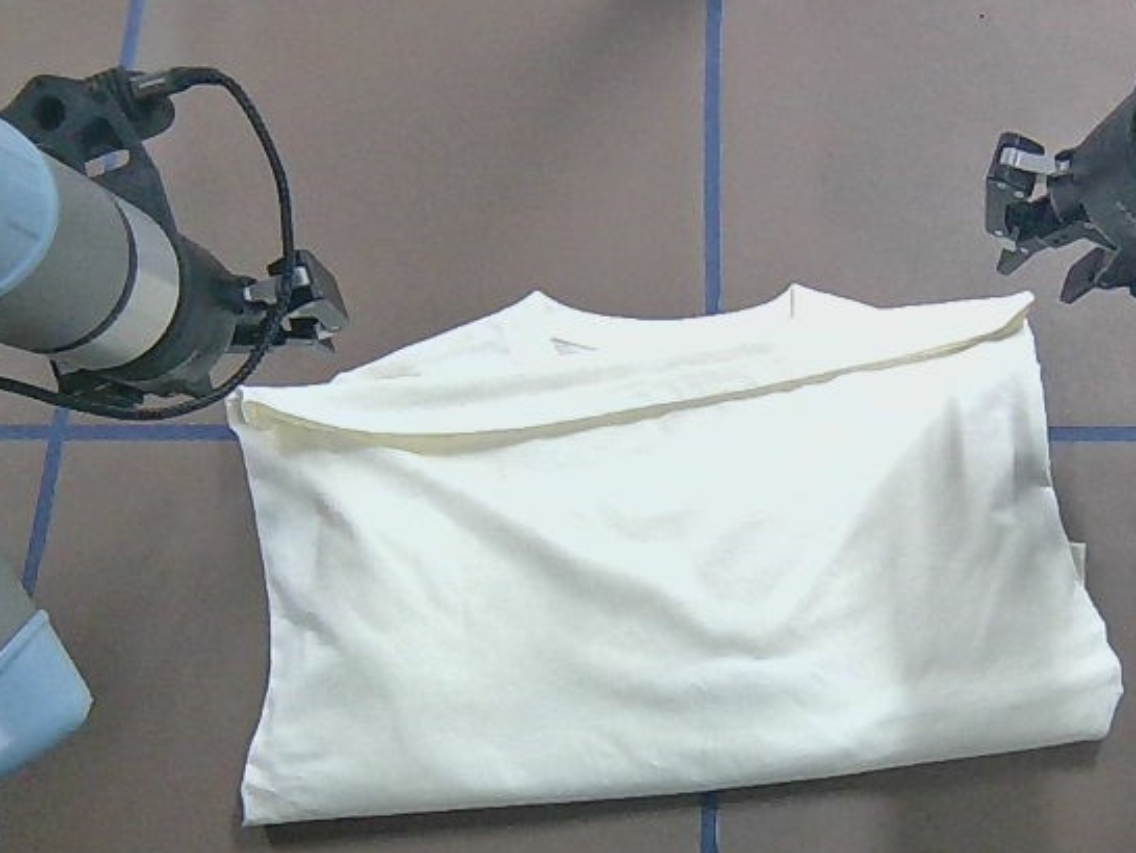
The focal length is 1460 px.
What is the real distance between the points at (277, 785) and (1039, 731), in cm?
42.2
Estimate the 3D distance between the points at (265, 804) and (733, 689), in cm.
26.5
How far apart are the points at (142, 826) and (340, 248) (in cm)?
38.4
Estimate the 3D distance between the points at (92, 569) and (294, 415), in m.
0.15
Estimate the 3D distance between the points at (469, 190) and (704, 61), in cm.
18.6
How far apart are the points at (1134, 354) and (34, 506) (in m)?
0.69
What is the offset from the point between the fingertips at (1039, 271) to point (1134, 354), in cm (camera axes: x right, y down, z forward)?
8.2, 2.9, 10.3
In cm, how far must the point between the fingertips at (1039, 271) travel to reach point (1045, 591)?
18.2
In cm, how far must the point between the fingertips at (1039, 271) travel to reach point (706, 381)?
20.9
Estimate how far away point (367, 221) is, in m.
0.95
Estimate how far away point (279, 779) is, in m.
0.80
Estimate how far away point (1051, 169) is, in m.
0.71
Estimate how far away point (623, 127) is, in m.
0.98
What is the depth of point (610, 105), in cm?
98.5
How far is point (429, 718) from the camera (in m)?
0.80
